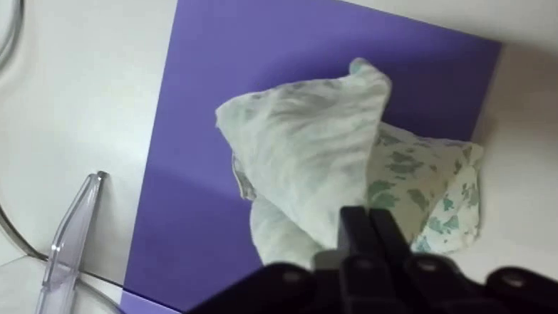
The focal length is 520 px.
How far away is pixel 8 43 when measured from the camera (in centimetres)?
46.8

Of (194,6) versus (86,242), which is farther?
(86,242)

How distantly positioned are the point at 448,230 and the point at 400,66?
13.3 centimetres

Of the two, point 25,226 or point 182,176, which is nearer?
point 182,176

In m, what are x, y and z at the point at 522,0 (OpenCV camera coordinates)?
(0.181, -0.116, 0.397)

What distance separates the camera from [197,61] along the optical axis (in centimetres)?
44.4

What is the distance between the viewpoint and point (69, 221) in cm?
47.2

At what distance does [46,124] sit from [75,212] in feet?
0.276

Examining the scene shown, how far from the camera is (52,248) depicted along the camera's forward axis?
1.581 feet

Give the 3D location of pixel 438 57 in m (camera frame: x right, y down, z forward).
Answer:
(0.124, -0.077, 0.412)

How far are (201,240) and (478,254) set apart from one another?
237 millimetres

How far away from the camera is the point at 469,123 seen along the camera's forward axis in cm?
41.5

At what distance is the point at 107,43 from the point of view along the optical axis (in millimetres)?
454

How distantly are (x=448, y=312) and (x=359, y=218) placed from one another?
0.192 ft

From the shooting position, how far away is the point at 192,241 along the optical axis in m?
0.468

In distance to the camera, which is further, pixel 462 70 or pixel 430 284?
pixel 462 70

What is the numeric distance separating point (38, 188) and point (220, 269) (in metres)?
0.188

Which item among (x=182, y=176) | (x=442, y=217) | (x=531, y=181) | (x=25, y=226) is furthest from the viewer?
(x=25, y=226)

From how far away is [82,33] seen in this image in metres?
0.457

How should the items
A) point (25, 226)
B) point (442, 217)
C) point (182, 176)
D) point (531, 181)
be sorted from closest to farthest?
point (442, 217) → point (531, 181) → point (182, 176) → point (25, 226)

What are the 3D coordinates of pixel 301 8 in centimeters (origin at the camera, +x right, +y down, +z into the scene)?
(1.8, -11.8, 42.4)

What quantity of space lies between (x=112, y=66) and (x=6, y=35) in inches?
3.96

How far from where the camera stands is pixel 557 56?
0.398m
